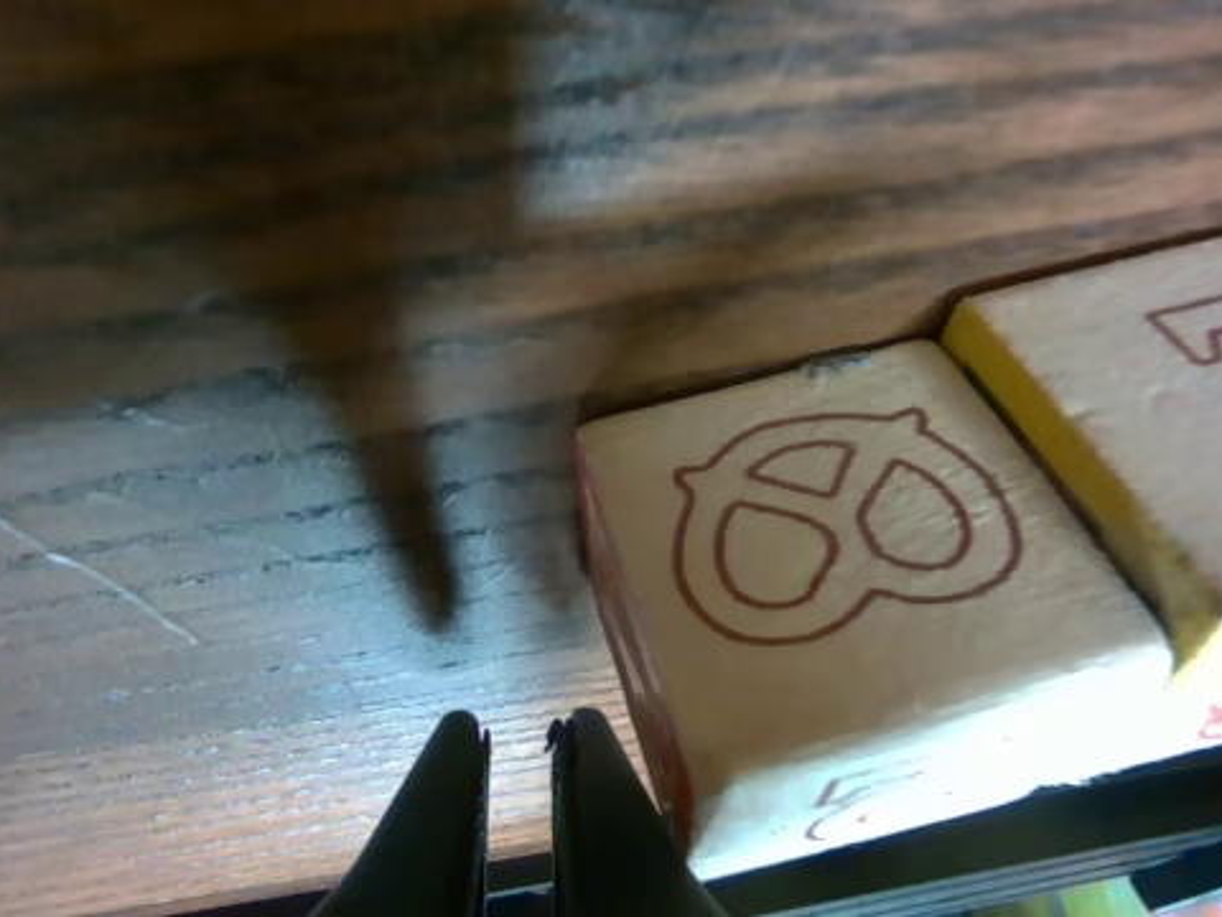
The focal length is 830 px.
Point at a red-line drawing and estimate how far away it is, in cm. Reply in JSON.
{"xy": [892, 454], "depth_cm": 6.1}
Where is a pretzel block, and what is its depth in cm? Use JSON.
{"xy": [892, 650], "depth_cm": 5.3}
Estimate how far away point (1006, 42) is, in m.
0.05
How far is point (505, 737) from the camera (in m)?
0.12
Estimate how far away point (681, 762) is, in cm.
5.4
